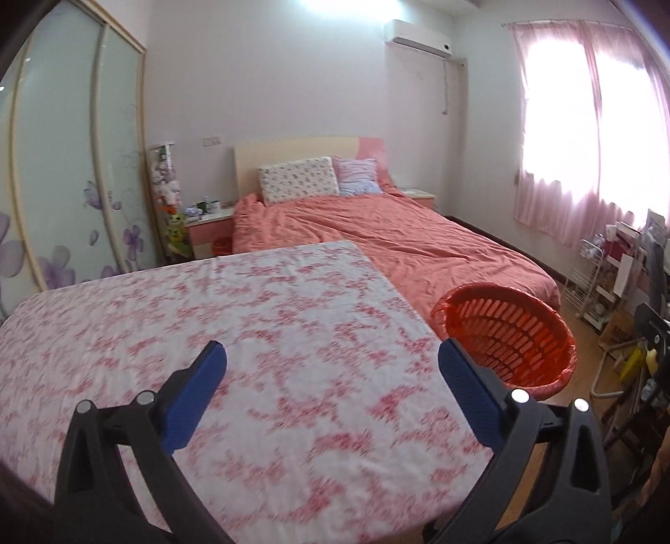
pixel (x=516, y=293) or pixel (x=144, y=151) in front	pixel (x=516, y=293)
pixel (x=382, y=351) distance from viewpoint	308 mm
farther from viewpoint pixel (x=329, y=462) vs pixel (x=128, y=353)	pixel (x=128, y=353)
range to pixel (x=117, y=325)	328 mm
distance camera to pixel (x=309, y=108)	2022 mm
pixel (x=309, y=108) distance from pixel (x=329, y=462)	2511 mm
